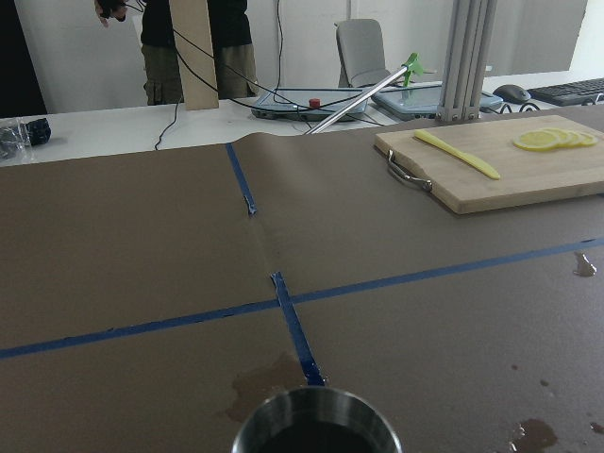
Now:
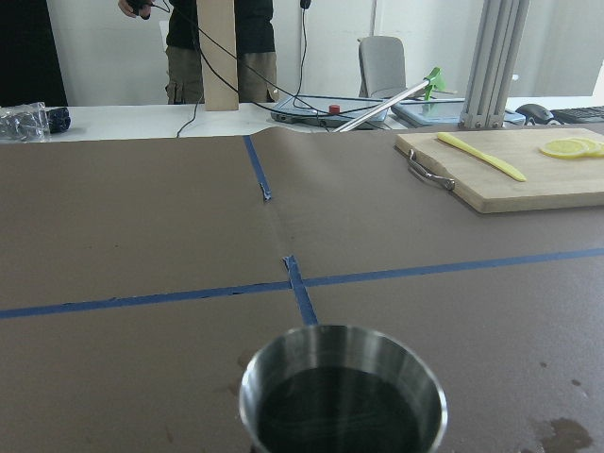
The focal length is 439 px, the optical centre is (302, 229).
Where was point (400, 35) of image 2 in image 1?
[377, 16]
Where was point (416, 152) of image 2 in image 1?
[395, 153]
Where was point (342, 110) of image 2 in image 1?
[322, 104]
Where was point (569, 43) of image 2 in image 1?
[545, 16]
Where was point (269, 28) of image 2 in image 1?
[244, 20]
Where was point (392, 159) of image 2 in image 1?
[371, 160]
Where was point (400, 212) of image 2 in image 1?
[381, 218]
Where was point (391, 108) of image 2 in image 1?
[370, 97]
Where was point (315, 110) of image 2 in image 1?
[296, 105]
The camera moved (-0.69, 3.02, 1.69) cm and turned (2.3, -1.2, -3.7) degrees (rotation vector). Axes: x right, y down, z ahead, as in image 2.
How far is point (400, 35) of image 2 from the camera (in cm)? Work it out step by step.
Match in image 1: (377, 16)
Lens distortion: small
Without the rotation = (377, 16) rotated by (-2.3, 1.2, 3.7) degrees = (398, 42)
Parallax in y = 42 - 35 = 7 px, too small to triangulate
Depth by eye ≈ 254.9 cm
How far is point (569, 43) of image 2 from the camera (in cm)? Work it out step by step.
Match in image 1: (545, 16)
Lens distortion: small
Without the rotation = (545, 16) rotated by (-2.3, 1.2, 3.7) degrees = (565, 51)
Parallax in y = 51 - 43 = 8 px, too small to triangulate
Depth by eye ≈ 227.3 cm
